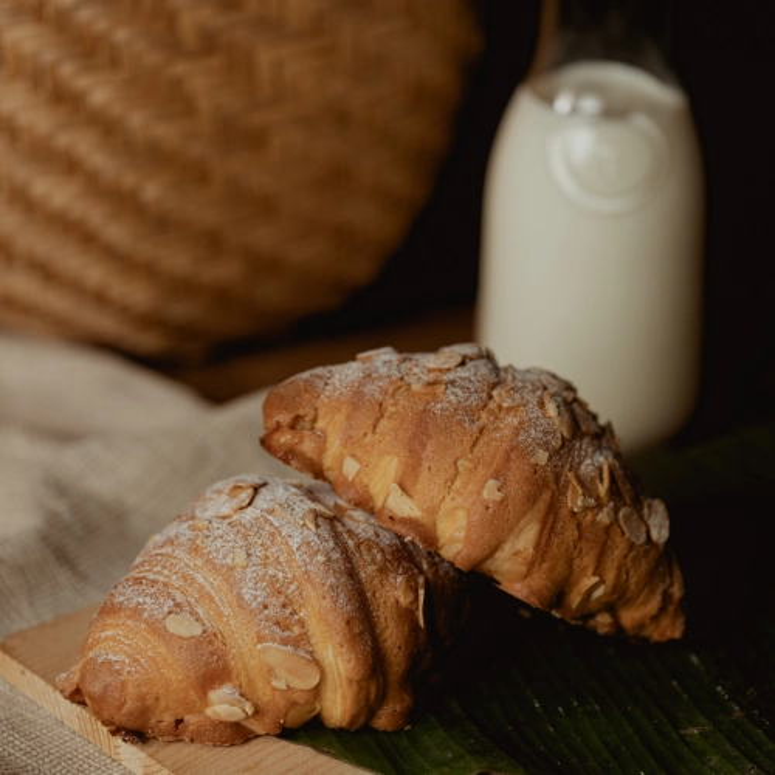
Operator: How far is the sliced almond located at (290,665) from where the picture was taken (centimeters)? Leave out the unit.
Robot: 51.2
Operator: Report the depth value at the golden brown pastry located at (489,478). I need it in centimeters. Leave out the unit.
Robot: 52.4
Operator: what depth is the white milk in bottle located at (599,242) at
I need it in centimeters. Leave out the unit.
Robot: 70.6
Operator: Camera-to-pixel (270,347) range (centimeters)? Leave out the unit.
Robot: 90.8
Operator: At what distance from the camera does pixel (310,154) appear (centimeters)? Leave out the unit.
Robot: 81.0
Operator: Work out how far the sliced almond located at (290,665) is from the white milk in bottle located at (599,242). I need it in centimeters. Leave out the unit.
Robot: 26.3
